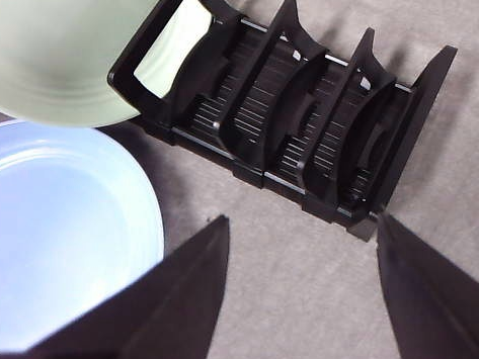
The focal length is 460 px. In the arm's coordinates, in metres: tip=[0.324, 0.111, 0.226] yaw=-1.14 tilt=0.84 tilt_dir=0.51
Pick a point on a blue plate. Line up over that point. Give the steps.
Blue plate: at (66, 222)
Where the gripper would land: (325, 300)
Error right in the image ≈ -0.180 m
Error up in the image ≈ 0.049 m
Image right, in the arm's axes = (cos(yaw), sin(yaw)) = (cos(-1.14), sin(-1.14)) = (0.418, -0.909)
Image up, in the arm's axes = (-sin(yaw), cos(yaw)) = (0.909, 0.418)
Move = error right * image right + error up * image up = -0.180 * (0.418, -0.909) + 0.049 * (0.909, 0.418) = (-0.031, 0.184) m
Goal = tip + move = (0.324, 0.111) + (-0.031, 0.184) = (0.293, 0.295) m
Distance to move = sqrt((-0.031)^2 + 0.184^2) = 0.187 m
Already lined up (within 0.02 m)? 0.187 >= 0.02, so no
